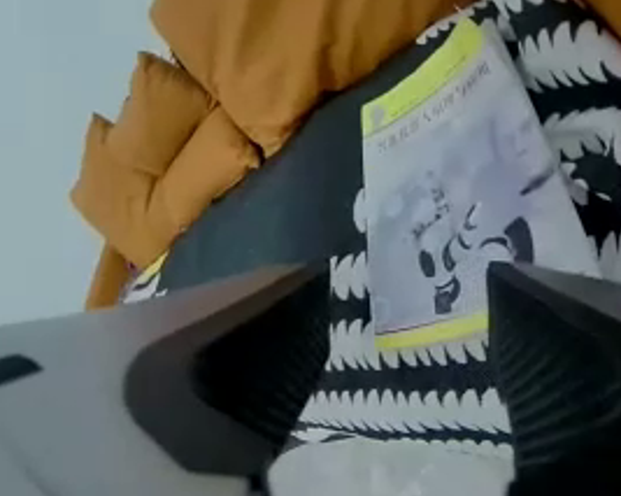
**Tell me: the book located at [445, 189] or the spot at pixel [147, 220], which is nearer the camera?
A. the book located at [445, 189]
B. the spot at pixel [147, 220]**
A. the book located at [445, 189]

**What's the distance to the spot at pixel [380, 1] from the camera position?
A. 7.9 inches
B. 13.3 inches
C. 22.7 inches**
B. 13.3 inches

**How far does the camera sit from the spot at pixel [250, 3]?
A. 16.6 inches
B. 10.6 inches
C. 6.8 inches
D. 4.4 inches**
A. 16.6 inches

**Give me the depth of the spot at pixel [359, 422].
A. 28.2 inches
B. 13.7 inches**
B. 13.7 inches

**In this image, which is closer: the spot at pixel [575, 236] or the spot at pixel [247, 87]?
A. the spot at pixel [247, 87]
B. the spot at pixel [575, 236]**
B. the spot at pixel [575, 236]

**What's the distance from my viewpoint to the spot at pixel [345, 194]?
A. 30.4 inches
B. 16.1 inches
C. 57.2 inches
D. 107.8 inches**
B. 16.1 inches

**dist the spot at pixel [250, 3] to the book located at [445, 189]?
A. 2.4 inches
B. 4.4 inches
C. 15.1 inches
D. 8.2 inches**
C. 15.1 inches

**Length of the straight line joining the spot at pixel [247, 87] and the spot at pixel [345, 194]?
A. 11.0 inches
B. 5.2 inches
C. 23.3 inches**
A. 11.0 inches

